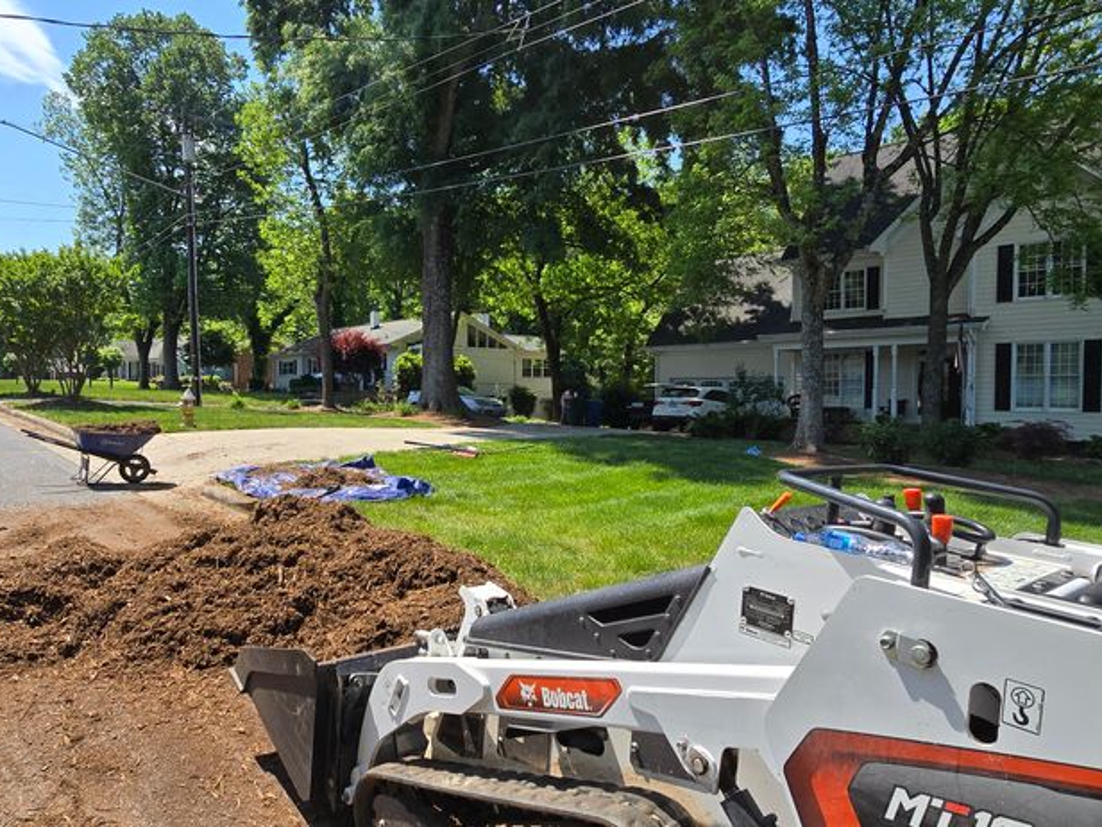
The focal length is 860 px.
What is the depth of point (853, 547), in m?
2.136
